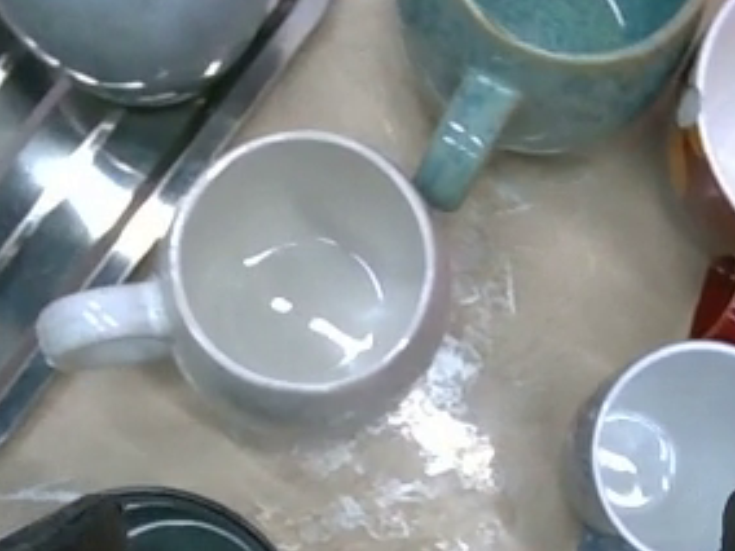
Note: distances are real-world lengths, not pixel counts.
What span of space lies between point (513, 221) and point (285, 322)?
0.097m

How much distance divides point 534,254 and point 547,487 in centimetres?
8.9

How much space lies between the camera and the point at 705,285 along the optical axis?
365mm

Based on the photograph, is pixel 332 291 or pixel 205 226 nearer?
pixel 205 226

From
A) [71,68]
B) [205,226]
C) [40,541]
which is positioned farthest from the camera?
[71,68]

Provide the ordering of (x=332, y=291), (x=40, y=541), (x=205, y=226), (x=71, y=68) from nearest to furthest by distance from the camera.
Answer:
(x=40, y=541) < (x=205, y=226) < (x=71, y=68) < (x=332, y=291)

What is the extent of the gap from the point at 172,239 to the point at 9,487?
0.425ft

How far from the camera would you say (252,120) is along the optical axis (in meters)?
0.399

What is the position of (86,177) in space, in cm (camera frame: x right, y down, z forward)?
(-10.3, -3.5, 39.0)

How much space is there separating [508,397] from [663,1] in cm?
15.2

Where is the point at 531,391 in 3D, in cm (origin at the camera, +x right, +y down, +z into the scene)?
(6.2, 4.4, 38.1)

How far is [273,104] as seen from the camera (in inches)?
15.80

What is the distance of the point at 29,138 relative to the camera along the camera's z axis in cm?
39.2

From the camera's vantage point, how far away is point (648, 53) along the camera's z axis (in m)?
0.319

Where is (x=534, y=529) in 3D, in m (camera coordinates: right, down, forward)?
(0.062, 0.095, 0.369)

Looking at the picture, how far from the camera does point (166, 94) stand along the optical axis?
376 millimetres

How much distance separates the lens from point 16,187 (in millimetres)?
388

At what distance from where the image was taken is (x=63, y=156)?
39.1cm

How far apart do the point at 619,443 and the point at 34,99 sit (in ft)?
0.824

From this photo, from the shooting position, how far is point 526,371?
38.3 cm

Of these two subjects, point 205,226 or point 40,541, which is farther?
point 205,226

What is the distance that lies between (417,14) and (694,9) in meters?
0.089
